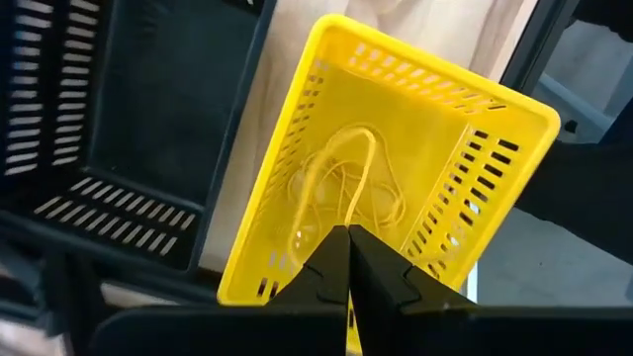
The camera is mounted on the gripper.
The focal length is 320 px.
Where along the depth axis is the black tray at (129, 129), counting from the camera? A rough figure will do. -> 198 mm
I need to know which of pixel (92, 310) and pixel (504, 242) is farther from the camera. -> pixel (504, 242)
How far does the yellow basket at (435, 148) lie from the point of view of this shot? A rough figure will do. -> 195 mm
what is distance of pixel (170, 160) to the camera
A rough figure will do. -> 204 mm
